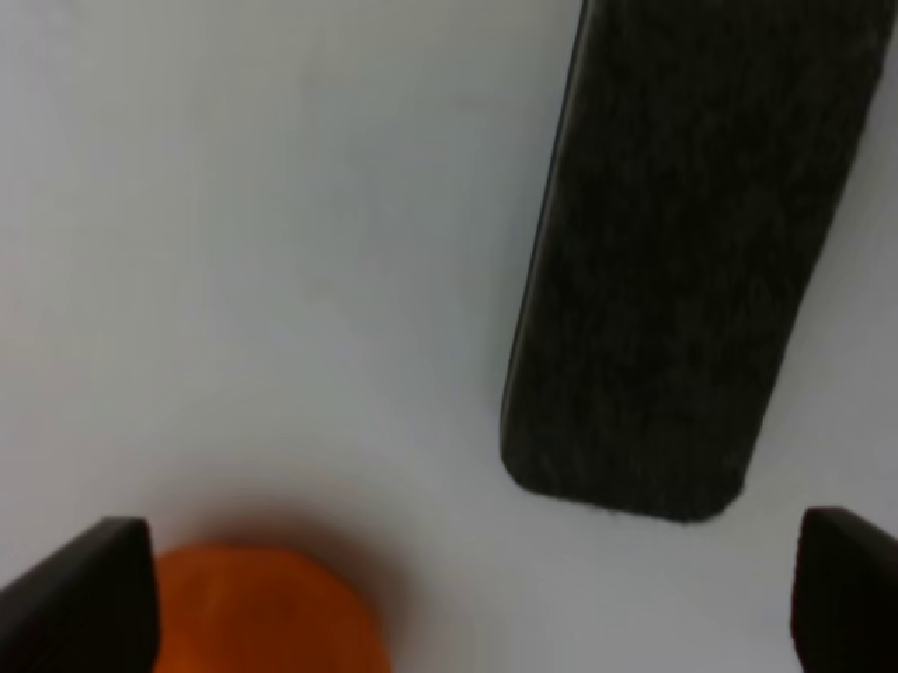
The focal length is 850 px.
To list the eraser at pixel (689, 251) after the orange fruit at pixel (260, 616) when naming things across the image from one edge to the other, which edge, left or right, do you begin at?
1. left
2. right
1. left
Suppose the orange fruit at pixel (260, 616) gets packed so it sits right over the eraser at pixel (689, 251). In the photo, does the orange fruit at pixel (260, 616) move left or right?
1. left
2. right
2. right
In a y-up frame laid over the photo, is the y component of the offset vector from the eraser at pixel (689, 251) toward the orange fruit at pixel (260, 616) negative or positive?
1. positive
2. negative
2. negative
